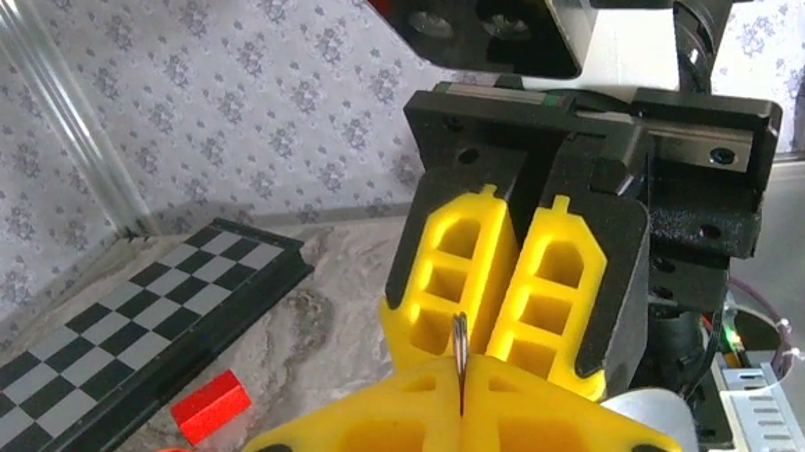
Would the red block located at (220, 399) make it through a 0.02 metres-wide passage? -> no
